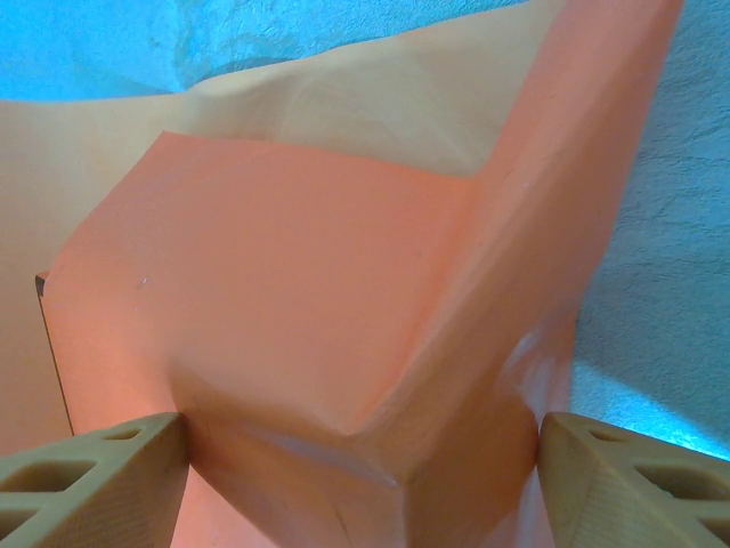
- the surface at (572,95) distance from viewpoint (centimetres): 8.2
- range the surface at (572,95) to the surface at (449,204) (centimetres): 3.0
- the surface at (314,135) or the surface at (207,509) in front: surface at (207,509)
- depth of the surface at (705,130) (centimetres): 8.1
- the surface at (449,204) distance to camera (centimetres): 9.3
- the surface at (705,130) to the surface at (517,45) dist (centimetres): 4.1
